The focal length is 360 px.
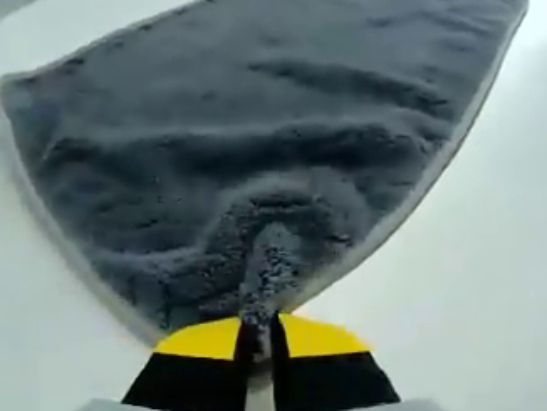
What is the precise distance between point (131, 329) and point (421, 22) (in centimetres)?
33.8

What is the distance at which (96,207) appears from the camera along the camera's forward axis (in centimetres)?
17.0

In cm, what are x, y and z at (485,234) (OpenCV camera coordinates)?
(9.8, 1.6, 14.4)

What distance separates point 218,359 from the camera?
0.289 feet

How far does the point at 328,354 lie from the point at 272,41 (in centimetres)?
25.2

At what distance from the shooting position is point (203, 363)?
0.086 meters

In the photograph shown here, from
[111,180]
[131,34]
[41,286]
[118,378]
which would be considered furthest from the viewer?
[131,34]

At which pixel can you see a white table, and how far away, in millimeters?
[17,299], 137 millimeters

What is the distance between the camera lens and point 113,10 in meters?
0.426

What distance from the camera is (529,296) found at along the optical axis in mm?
121

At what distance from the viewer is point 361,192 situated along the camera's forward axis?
164mm

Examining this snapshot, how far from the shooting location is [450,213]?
0.154 m

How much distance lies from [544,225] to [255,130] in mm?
164

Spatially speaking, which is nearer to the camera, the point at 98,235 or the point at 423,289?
the point at 423,289

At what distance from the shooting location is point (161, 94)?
23.2 centimetres

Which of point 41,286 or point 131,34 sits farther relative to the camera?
point 131,34

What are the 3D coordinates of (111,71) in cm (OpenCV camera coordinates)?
(-13.6, -11.0, 26.1)

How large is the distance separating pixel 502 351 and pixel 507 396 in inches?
0.75
